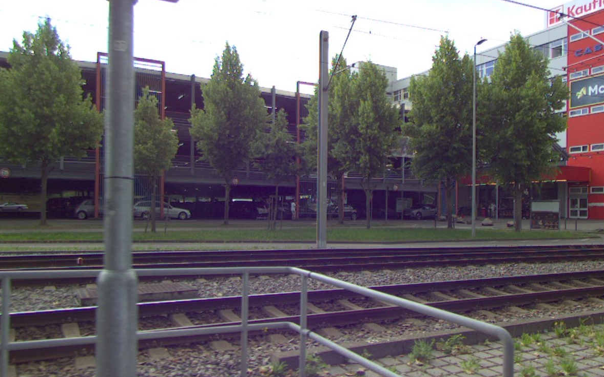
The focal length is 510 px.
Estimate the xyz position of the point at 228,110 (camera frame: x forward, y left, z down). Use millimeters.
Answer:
(33748, 4957, -5007)

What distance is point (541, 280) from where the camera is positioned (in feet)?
31.6

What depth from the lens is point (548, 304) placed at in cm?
698

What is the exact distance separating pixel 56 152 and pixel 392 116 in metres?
19.9

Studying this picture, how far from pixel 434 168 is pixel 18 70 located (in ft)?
84.6

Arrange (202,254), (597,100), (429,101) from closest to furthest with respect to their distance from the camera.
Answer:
(202,254) < (429,101) < (597,100)

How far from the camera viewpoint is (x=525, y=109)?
32.6 meters

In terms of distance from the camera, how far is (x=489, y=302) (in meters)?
7.16

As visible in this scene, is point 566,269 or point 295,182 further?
point 295,182

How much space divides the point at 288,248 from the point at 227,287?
719 centimetres

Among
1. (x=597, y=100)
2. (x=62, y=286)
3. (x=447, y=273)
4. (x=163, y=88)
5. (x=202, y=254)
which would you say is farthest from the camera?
(x=597, y=100)

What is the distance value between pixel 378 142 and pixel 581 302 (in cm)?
2331

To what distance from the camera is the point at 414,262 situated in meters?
12.2

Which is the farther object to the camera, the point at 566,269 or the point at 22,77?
the point at 22,77

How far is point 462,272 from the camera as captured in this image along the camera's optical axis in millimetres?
10340

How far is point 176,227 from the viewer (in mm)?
26722

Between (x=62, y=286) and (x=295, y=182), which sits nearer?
(x=62, y=286)

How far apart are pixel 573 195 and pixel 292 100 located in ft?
115

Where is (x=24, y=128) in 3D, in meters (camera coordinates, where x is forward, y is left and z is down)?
(25.48, 14.05, -2.94)

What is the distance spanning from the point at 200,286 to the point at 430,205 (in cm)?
4723

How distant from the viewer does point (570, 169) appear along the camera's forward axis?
55930 millimetres

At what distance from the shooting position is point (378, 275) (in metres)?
9.95

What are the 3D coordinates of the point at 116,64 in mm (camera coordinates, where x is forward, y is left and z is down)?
(2016, 740, -476)
